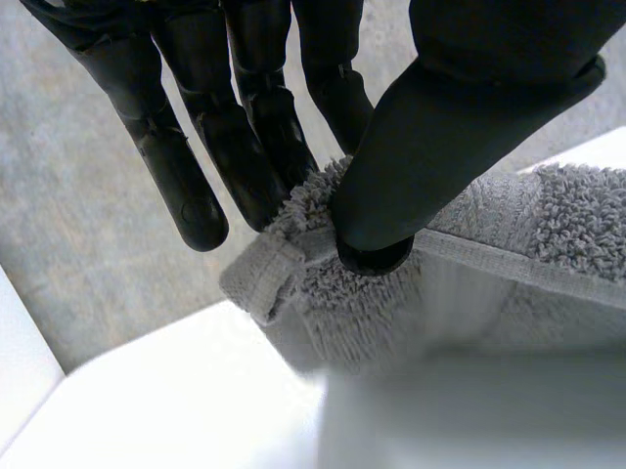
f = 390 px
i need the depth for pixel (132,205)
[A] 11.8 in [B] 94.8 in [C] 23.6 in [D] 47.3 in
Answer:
[C] 23.6 in
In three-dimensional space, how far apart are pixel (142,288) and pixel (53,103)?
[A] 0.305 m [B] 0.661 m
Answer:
[A] 0.305 m
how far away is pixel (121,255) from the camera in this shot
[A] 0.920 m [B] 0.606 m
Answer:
[B] 0.606 m
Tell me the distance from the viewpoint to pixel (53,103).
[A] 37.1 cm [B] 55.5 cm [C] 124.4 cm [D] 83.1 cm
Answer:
[B] 55.5 cm
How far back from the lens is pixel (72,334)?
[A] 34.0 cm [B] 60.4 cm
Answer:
[B] 60.4 cm
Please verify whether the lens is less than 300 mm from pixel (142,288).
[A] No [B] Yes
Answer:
[A] No
